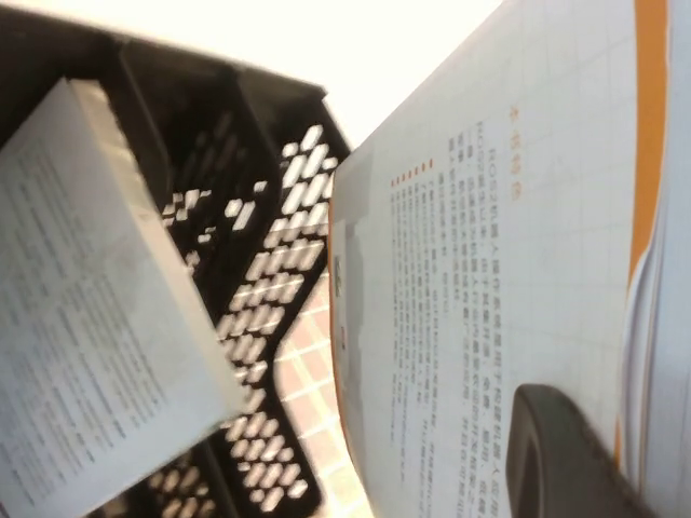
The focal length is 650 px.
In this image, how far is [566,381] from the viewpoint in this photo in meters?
0.112

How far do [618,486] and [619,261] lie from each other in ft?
0.123

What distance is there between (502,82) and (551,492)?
8.9 cm

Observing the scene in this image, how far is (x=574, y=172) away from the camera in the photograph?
112mm

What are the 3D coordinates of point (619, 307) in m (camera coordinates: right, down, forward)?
(0.043, 0.006, 0.102)

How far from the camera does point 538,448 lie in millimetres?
88

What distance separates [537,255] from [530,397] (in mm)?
31

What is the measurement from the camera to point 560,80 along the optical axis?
116 millimetres

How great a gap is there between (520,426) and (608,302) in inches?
0.96

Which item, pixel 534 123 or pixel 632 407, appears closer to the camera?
pixel 632 407

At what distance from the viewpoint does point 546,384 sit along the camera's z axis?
0.387 feet

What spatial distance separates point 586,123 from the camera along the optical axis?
0.355ft

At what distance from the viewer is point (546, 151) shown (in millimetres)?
120

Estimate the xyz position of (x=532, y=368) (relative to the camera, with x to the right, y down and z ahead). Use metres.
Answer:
(0.036, 0.019, 0.123)

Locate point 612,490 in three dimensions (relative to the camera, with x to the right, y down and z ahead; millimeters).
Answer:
(32, 26, 77)

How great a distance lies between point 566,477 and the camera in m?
0.080

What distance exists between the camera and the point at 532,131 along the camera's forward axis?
0.408ft

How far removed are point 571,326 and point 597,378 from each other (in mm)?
11

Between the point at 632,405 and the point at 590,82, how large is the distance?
0.052m
